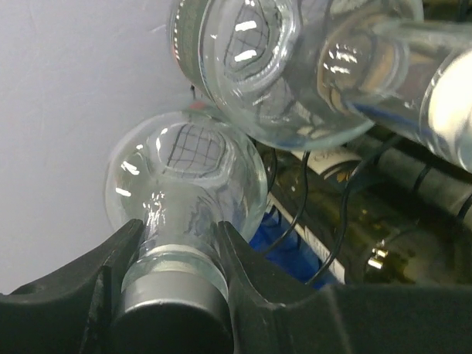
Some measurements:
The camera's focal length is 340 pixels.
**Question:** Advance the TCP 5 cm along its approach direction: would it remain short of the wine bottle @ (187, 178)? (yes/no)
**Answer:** no

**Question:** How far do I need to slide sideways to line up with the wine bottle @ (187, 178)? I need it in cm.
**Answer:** 0.3 to the right

